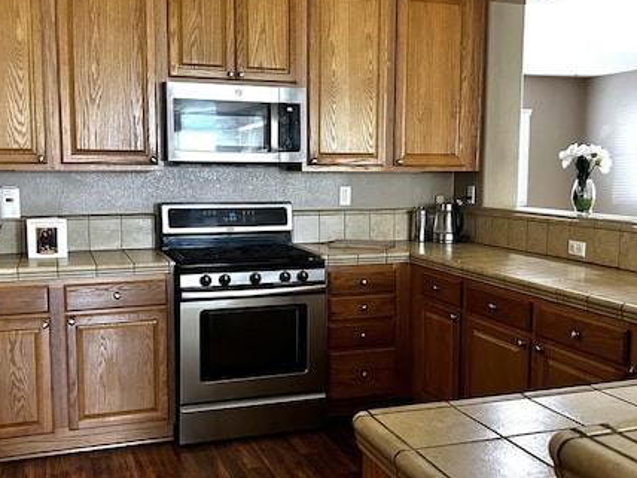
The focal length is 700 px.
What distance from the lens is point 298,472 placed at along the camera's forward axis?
301 cm

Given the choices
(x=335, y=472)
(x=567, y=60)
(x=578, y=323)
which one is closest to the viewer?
(x=578, y=323)

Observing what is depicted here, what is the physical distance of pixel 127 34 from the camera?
3329 millimetres

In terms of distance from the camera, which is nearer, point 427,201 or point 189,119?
point 189,119

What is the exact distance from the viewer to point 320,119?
3.72m

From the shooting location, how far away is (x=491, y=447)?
1.01 m

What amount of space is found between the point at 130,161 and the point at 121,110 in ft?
0.80

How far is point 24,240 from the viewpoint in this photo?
3510mm

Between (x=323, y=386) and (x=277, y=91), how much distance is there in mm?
1499

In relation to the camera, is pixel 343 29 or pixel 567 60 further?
pixel 567 60

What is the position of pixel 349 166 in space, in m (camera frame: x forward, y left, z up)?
(3.80, -0.16, 0.39)

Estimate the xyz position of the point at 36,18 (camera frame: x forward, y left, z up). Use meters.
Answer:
(3.19, 1.28, 1.00)

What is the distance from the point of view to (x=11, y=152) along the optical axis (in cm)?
321

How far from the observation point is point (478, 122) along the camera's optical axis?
13.2 ft

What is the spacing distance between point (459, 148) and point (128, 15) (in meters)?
1.91

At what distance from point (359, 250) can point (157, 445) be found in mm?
1392

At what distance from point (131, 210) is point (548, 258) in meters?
2.15

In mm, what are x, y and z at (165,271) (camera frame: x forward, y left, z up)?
(3232, 703, -151)

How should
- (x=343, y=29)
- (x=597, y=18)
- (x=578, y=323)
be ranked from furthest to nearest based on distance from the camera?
(x=597, y=18), (x=343, y=29), (x=578, y=323)

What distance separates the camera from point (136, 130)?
3388 mm

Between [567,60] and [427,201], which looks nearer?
[427,201]

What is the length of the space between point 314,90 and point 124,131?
1.00 metres

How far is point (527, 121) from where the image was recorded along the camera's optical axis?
343 inches
